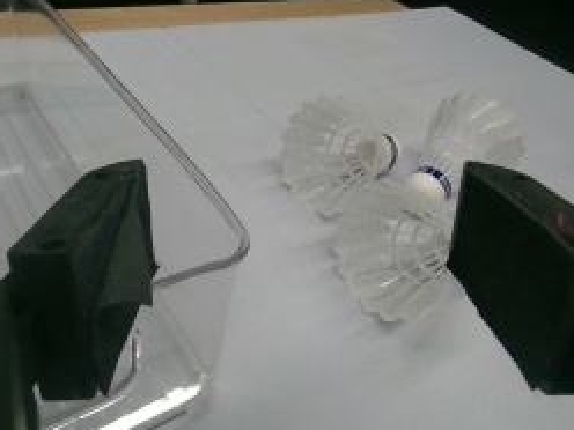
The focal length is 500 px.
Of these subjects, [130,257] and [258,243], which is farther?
[258,243]

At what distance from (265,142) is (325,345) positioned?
159mm

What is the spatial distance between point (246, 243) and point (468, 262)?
60mm

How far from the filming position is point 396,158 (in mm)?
350

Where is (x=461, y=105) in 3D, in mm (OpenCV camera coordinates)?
(107, -67, 310)

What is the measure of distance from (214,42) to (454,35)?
300mm

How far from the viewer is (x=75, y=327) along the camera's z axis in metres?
0.075

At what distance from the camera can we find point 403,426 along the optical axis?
191mm

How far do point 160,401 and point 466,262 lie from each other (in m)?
0.111

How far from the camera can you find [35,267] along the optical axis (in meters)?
0.072

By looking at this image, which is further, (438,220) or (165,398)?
(438,220)

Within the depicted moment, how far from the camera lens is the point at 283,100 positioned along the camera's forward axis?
38.2 centimetres

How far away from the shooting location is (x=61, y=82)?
0.865 ft

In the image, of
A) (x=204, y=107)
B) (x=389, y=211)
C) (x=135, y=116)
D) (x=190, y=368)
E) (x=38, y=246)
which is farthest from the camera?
(x=204, y=107)

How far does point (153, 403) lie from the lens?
0.535 ft

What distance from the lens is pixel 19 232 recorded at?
22.8cm

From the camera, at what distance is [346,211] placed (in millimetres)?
289

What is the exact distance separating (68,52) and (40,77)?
0.295ft

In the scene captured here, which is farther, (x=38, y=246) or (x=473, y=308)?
(x=473, y=308)

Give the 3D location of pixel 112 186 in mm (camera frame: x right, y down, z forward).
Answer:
(-33, -5, 95)

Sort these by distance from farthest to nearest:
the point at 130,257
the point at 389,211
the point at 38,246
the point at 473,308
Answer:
the point at 389,211 → the point at 473,308 → the point at 130,257 → the point at 38,246

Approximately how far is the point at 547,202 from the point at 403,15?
0.579 metres

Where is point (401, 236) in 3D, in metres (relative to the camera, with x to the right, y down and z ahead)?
(0.064, 0.013, 0.283)
